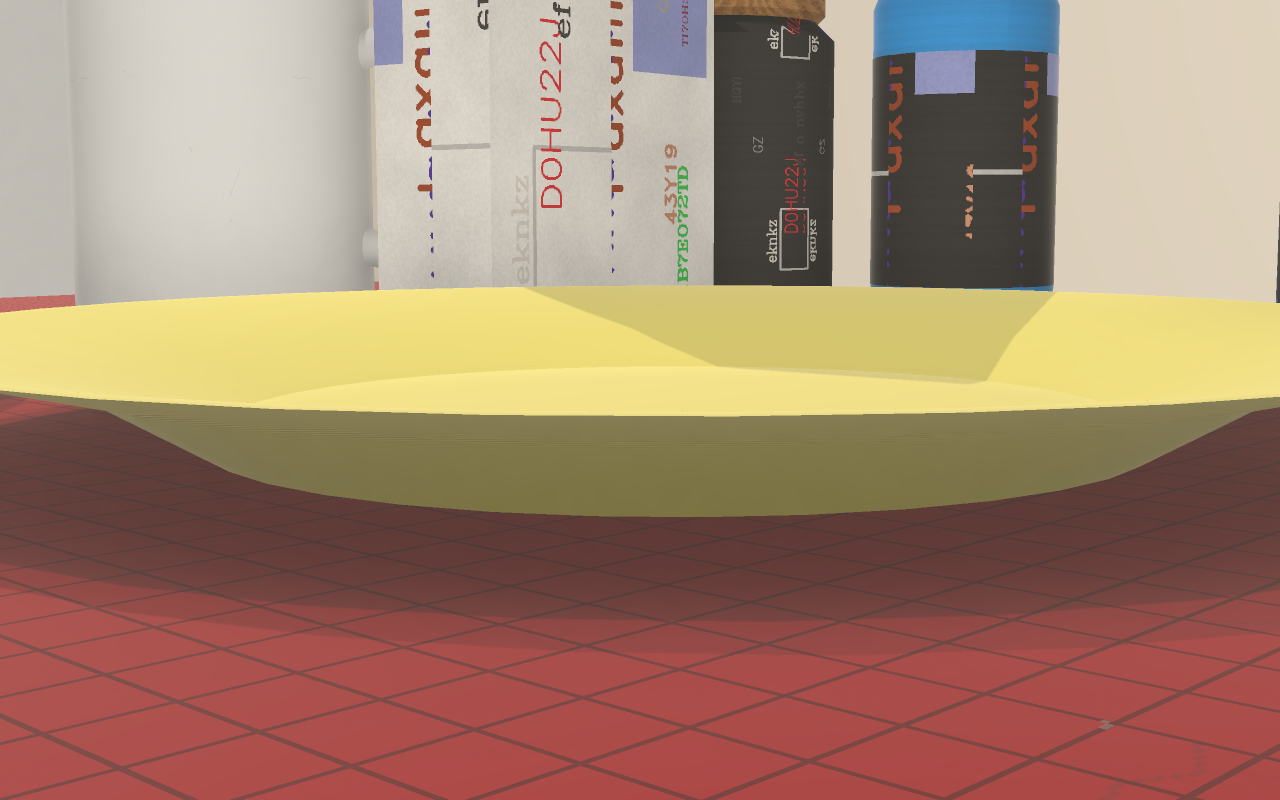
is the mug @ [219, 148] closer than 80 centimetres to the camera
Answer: Yes
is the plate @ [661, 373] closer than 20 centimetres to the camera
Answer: No
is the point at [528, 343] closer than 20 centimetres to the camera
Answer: No
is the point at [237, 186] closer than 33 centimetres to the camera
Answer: No
